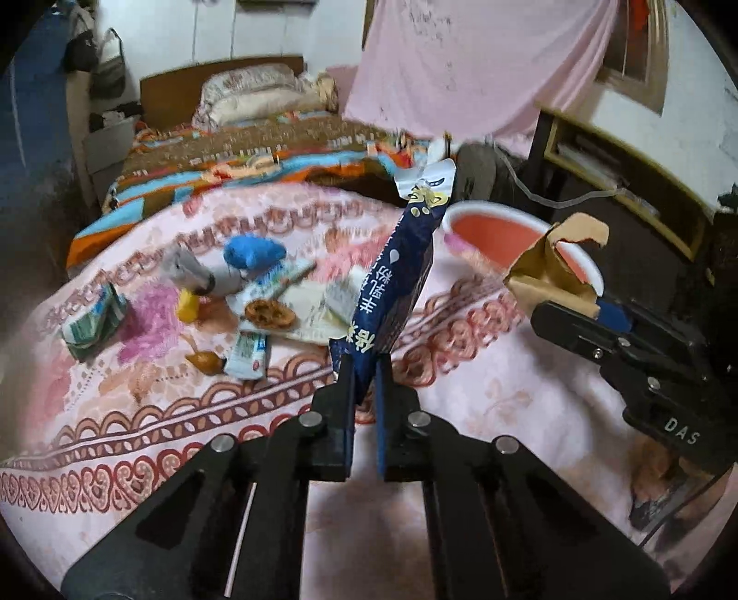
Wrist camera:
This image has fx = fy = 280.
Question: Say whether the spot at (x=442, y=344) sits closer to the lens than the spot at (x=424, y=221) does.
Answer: nope

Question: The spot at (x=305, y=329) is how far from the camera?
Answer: about 16.4 cm

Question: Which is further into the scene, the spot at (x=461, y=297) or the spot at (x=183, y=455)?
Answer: the spot at (x=461, y=297)

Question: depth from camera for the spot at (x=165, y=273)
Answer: about 13.5 cm

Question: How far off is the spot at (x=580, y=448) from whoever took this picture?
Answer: about 11.0 cm

